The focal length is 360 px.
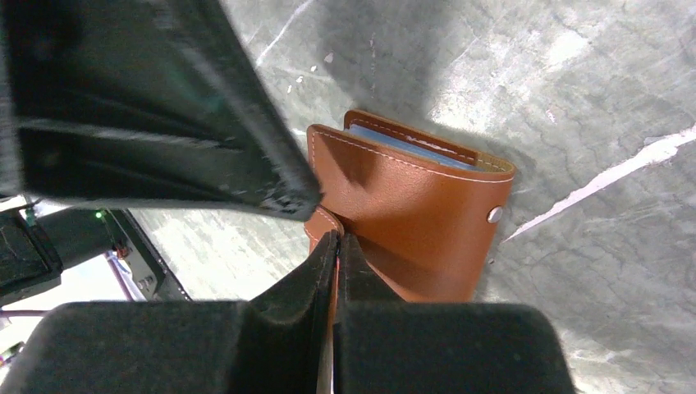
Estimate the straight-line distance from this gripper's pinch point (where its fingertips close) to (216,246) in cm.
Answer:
17.5

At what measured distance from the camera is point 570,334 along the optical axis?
0.130 meters

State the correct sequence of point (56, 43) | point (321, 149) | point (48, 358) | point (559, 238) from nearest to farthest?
point (48, 358) < point (56, 43) < point (559, 238) < point (321, 149)

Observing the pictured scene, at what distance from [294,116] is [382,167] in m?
0.068

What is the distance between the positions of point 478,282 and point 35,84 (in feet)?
0.503

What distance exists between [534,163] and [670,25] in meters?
0.047

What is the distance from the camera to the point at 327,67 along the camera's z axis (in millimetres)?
151

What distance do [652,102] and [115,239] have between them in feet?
1.560

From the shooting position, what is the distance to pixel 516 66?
0.108 m

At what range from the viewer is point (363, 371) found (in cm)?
2.9

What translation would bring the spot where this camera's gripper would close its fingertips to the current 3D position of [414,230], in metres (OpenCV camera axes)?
(0.028, -0.006, -0.019)

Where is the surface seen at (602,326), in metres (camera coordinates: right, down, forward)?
(0.086, 0.045, 0.122)

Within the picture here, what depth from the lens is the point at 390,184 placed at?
0.422 ft

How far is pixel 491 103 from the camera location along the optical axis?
117 mm

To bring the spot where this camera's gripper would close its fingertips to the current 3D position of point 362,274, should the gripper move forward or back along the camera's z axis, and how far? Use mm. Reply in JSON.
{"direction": "back", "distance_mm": 53}

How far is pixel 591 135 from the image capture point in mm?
103

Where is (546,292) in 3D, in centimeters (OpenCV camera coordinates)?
(7.1, 3.6, 13.0)

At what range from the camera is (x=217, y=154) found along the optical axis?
0.103 m

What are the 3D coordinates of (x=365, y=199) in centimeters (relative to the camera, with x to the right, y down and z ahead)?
(0.4, 0.1, 13.9)

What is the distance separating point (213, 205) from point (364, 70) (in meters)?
0.077

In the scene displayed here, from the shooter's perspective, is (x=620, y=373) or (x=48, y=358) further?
(x=620, y=373)

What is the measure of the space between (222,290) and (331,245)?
228mm

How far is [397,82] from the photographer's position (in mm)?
134

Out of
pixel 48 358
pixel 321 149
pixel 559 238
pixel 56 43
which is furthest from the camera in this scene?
pixel 321 149

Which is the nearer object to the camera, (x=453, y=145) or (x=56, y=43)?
(x=56, y=43)

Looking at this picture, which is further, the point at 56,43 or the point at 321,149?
the point at 321,149

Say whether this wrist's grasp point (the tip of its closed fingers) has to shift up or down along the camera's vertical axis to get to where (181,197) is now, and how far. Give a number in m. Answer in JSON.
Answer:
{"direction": "up", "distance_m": 0.018}
